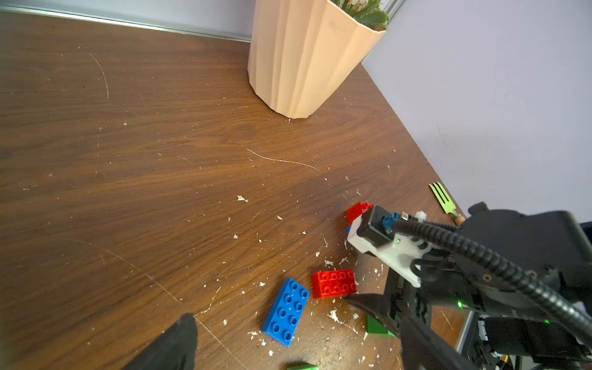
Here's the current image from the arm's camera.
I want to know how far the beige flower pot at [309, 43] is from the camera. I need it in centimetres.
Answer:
28.1 centimetres
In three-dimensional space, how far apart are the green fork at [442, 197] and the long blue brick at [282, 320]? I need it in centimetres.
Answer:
57.9 centimetres
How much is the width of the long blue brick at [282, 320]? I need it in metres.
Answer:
0.035 metres
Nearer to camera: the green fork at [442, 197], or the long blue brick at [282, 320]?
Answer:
the long blue brick
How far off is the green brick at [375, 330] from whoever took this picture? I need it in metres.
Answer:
0.300 metres
